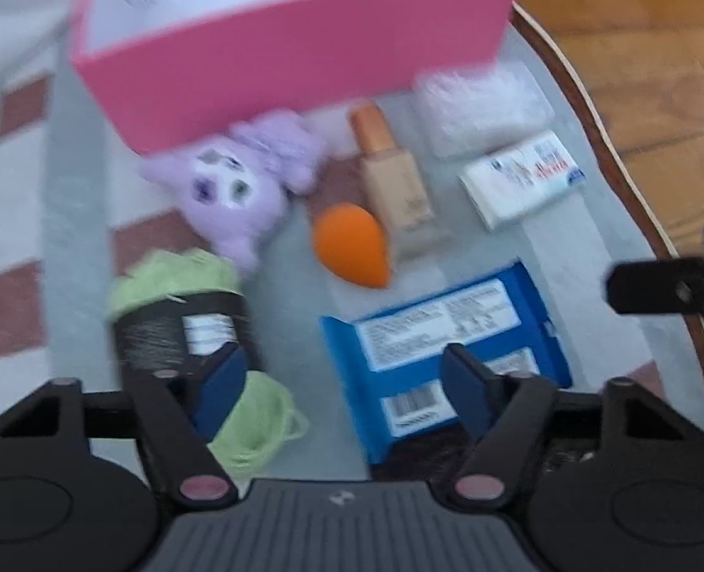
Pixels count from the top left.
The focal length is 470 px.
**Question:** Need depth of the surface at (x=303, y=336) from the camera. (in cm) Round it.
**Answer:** 27

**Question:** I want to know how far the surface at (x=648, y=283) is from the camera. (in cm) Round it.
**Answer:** 14

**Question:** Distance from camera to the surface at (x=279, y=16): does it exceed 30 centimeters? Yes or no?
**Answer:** no

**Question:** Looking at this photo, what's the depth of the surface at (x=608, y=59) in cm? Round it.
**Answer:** 35

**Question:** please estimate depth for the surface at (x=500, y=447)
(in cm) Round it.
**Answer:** 7

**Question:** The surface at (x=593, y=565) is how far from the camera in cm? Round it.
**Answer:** 5

